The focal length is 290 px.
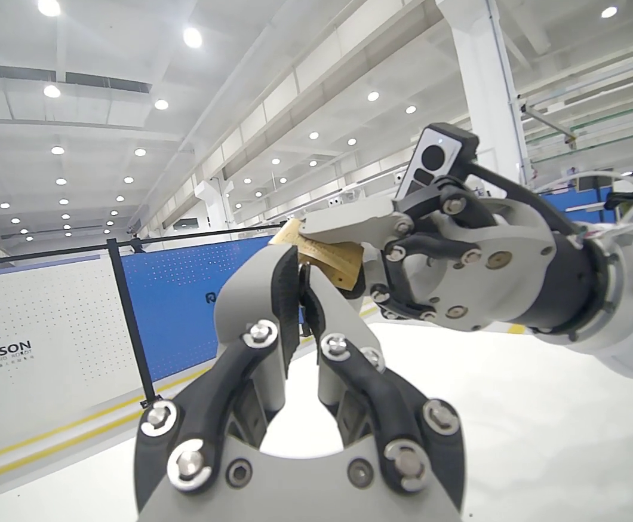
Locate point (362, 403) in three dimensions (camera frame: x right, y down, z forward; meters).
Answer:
(0.012, 0.038, 0.075)

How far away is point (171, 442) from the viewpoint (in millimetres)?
63

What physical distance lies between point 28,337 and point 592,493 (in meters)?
2.373

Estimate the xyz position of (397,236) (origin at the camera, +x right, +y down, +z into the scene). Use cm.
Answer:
(3.9, -1.2, 13.8)

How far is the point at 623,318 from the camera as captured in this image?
141 mm

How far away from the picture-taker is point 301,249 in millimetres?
139

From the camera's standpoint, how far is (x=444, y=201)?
12.7 centimetres

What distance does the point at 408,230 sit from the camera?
0.447ft

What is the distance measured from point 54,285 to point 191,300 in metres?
0.860

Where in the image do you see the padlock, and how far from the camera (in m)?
[338, 263], 0.136 m

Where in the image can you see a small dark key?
(304,291)

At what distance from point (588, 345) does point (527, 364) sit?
346 millimetres

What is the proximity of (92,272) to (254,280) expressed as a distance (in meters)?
2.227

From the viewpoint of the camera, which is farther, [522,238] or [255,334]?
[522,238]

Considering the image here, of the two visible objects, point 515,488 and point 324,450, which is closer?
point 515,488

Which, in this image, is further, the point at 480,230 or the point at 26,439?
the point at 26,439

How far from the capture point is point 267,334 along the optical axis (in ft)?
0.285

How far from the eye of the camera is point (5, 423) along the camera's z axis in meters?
1.420

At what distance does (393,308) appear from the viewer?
16.5 centimetres
